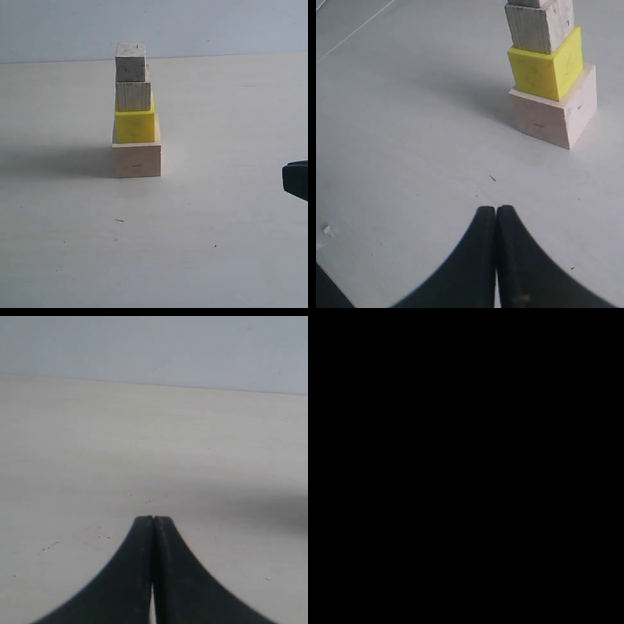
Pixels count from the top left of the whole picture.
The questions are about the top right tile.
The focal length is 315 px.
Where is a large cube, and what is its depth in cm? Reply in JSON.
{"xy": [554, 115], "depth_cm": 37.4}
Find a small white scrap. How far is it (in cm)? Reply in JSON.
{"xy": [317, 242], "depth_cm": 44.1}
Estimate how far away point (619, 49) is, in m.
0.51
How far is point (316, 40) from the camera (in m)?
0.88
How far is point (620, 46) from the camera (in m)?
0.51
